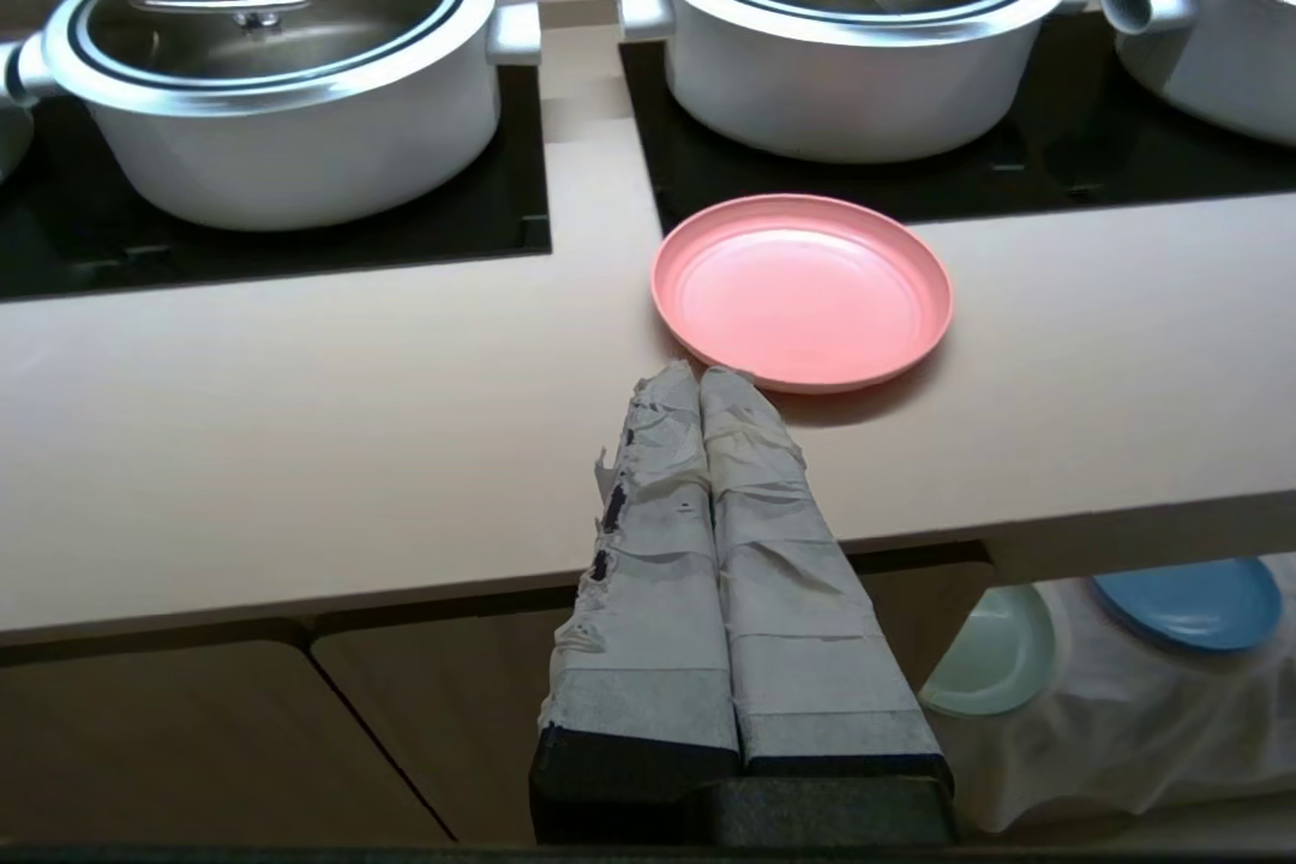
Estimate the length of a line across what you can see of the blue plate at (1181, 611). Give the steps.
True span ≈ 18.1 cm
Opposite edges: (1116, 619), (1282, 599)
Apparent span = √((1282 − 1116)² + (619 − 599)²) = 167 px
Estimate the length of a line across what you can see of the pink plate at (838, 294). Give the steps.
True span ≈ 19.3 cm
Opposite edges: (653, 294), (951, 294)
Apparent span = 951 − 653 = 298 px
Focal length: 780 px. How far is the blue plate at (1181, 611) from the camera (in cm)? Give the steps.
Depth = focal length × true span / apparent span = 780 × 18.1 / 167 = 84.5 cm
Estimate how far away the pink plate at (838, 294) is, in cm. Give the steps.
Depth = focal length × true span / apparent span = 780 × 19.3 / 298 = 50.5 cm
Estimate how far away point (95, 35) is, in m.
0.559
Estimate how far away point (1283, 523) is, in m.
0.463
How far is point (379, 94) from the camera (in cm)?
52.9
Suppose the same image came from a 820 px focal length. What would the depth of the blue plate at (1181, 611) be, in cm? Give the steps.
Depth = focal length × true span / apparent span = 820 × 18.1 / 167 = 88.9 cm
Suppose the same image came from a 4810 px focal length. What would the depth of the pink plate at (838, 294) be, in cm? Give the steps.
Depth = focal length × true span / apparent span = 4810 × 19.3 / 298 = 311.5 cm
